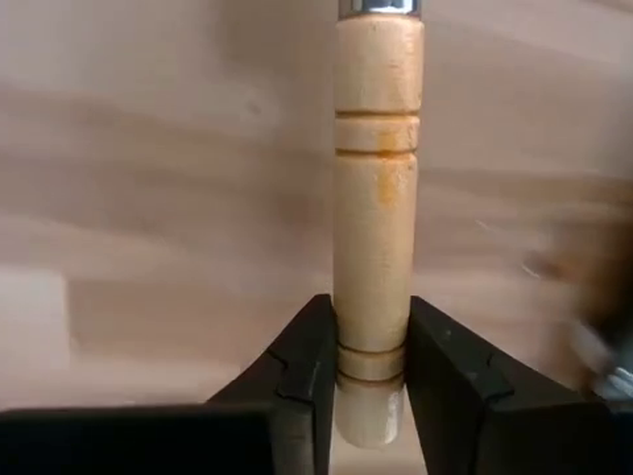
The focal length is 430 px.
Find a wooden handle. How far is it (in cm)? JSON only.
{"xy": [379, 38], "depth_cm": 7.2}
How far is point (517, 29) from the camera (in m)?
0.11
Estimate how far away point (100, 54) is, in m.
0.10
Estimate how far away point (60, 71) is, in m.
0.10
